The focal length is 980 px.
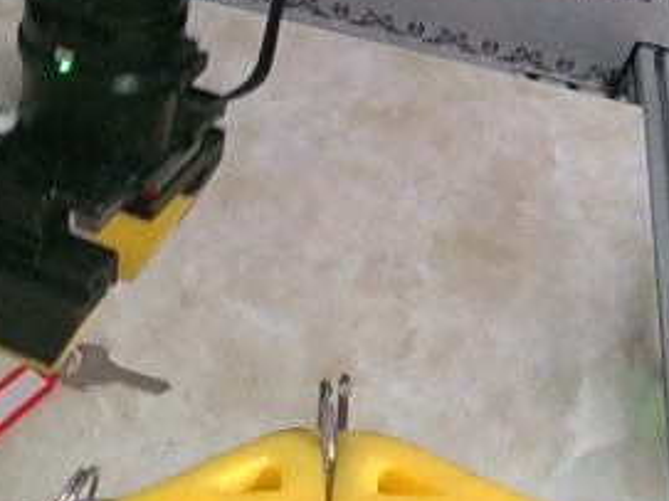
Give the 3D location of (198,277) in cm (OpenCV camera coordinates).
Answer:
(-7.3, 1.4, 52.4)

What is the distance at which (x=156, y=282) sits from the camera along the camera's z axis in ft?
1.70

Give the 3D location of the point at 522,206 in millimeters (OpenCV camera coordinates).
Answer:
(114, -28, 595)

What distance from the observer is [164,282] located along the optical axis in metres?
0.52

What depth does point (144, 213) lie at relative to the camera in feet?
1.16

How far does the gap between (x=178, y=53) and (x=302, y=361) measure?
0.723ft

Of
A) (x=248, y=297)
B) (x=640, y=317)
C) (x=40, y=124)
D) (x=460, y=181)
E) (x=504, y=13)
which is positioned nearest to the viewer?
(x=40, y=124)

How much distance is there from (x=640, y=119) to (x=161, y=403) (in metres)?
0.39

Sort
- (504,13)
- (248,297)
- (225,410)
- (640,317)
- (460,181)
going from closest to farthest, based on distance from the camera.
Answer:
1. (225,410)
2. (248,297)
3. (640,317)
4. (460,181)
5. (504,13)

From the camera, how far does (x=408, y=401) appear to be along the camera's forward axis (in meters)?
0.50

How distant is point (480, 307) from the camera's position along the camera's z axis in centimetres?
54.1

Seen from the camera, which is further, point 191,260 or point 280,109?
point 280,109

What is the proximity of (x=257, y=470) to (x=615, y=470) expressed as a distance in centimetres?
44.0

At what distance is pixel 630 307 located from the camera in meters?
0.56

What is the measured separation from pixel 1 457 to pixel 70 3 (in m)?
0.24

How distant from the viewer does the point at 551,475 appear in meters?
0.48

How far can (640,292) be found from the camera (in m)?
0.56

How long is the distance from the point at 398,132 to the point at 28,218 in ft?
1.09

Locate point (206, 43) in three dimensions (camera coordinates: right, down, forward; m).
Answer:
(-0.087, -0.140, 0.645)

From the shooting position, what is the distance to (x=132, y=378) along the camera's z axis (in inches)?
18.89

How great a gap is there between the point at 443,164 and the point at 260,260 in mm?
141

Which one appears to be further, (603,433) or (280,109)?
(280,109)

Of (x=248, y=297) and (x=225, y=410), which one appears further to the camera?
(x=248, y=297)
